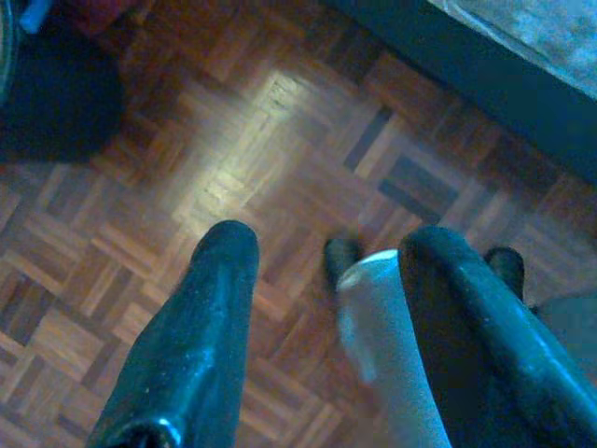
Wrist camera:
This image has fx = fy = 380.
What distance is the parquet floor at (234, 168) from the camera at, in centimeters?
69.0 centimeters
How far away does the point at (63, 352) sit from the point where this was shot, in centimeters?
75.7 centimeters
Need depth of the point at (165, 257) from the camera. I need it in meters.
0.725 meters
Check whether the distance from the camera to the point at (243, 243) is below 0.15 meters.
Yes
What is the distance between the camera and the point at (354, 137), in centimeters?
66.1 centimeters
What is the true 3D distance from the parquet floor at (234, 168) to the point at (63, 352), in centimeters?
51.2 centimeters
